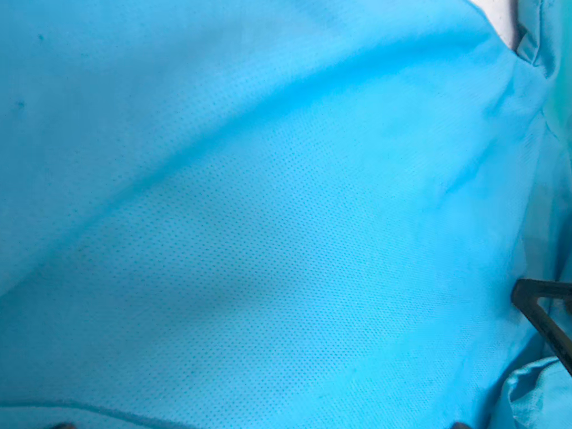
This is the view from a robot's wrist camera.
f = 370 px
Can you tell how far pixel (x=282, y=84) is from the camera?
4.9 inches
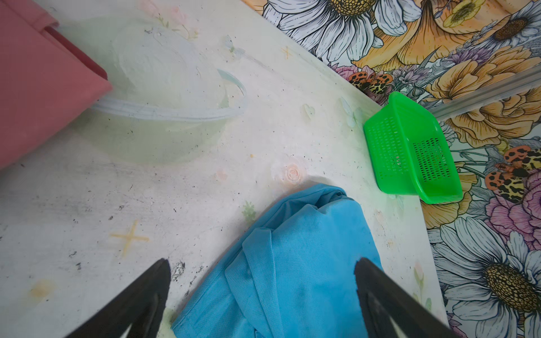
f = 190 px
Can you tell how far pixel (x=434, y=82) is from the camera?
23.6 inches
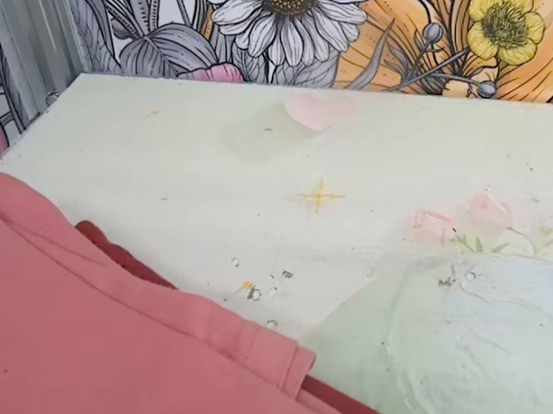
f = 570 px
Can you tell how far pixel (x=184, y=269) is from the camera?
12.0 inches
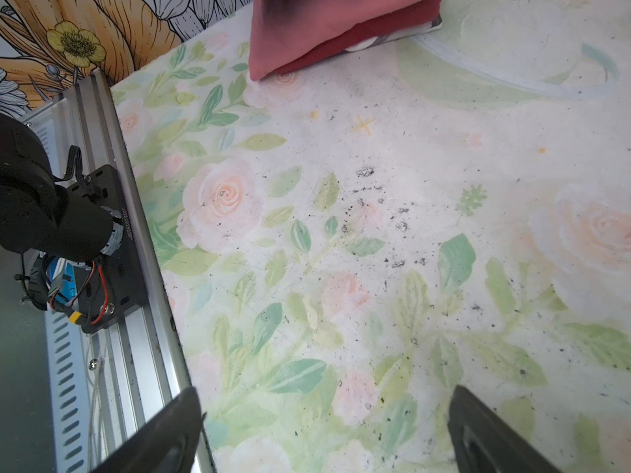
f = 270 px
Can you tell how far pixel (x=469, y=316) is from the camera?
8.4 inches
